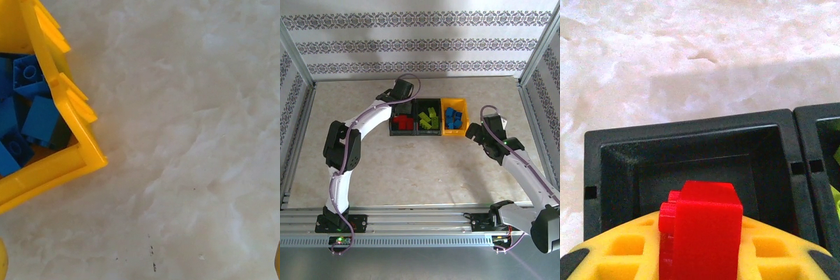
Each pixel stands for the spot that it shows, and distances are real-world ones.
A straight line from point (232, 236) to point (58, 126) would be eighteen centimetres long.
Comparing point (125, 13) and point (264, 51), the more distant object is point (125, 13).
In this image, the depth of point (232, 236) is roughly twenty-two centimetres.
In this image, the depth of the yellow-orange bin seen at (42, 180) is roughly twenty-three centimetres.
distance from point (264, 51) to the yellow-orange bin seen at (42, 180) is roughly twenty-three centimetres
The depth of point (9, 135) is twenty-four centimetres.
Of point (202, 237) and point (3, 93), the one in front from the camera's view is point (202, 237).
